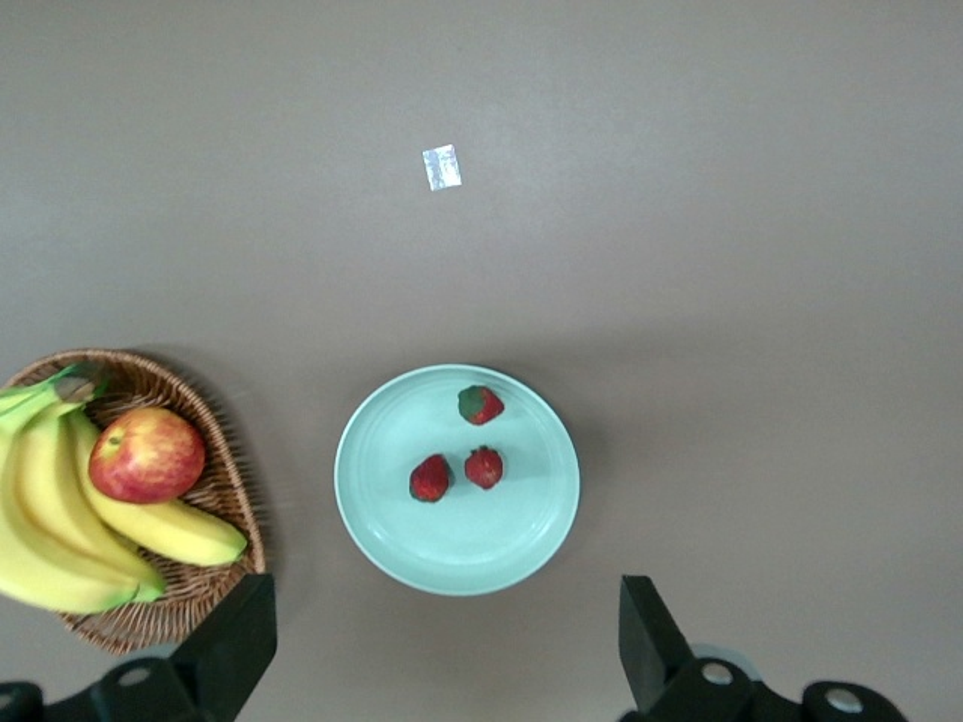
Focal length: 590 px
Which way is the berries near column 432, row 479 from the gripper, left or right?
left

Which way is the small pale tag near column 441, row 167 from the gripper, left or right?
left

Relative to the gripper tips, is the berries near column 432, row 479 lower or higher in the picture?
higher

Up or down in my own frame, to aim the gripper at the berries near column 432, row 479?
down

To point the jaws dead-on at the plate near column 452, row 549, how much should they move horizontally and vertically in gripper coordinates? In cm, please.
2.0 centimetres to the left, then 12.4 centimetres down

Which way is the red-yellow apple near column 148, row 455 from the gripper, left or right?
left

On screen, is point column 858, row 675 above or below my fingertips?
below

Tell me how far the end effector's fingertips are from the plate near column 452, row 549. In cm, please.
approx. 35.2 centimetres

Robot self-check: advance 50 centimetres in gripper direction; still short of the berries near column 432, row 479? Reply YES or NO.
NO

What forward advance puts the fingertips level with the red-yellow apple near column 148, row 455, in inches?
approx. 10.2 inches

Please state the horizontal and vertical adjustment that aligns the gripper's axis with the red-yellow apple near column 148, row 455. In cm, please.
23.9 centimetres to the left, then 2.5 centimetres down

